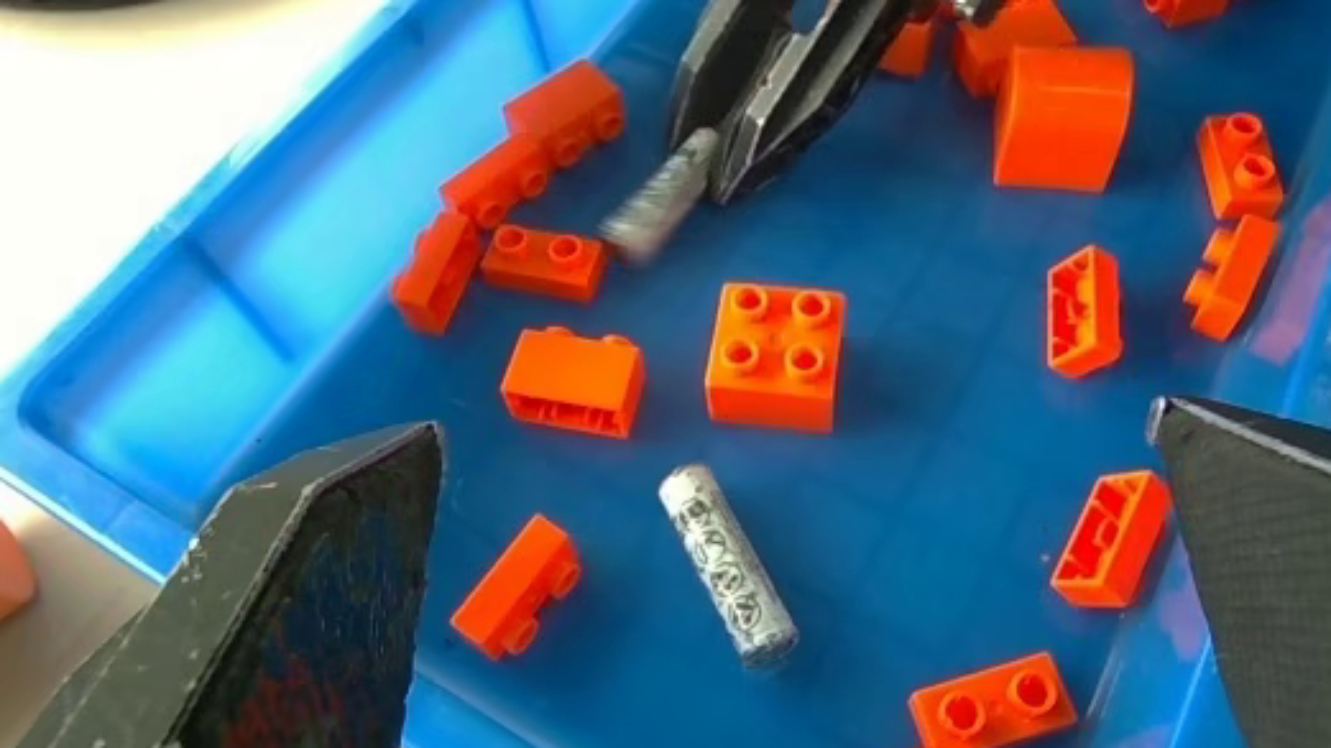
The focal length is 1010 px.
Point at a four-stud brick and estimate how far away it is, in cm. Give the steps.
Pixel: (775, 356)
Edge pixels: (766, 427), (782, 287)
Apparent span = sqrt((782 - 766)^2 + (427 - 287)^2) = 141 px
Physical span ≈ 3.4 cm
Distance from the camera = focal length * physical span / apparent span = 1010 * 3.4 / 141 = 24.4 cm
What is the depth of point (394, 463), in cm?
8.7
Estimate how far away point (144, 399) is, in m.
0.222
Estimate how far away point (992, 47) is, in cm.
27.7
